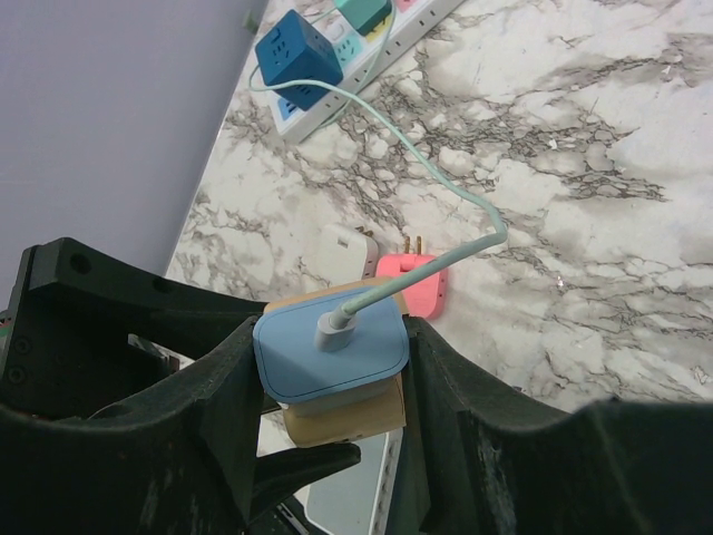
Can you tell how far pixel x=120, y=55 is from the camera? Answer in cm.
~55.7cm.
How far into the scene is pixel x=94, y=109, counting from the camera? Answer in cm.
~55.6cm.
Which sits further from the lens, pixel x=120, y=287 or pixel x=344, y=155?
Pixel x=344, y=155.
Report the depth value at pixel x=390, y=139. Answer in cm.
~44.4cm.
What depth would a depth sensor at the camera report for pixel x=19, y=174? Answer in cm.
~52.6cm.
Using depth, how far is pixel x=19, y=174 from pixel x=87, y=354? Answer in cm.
~50.0cm.
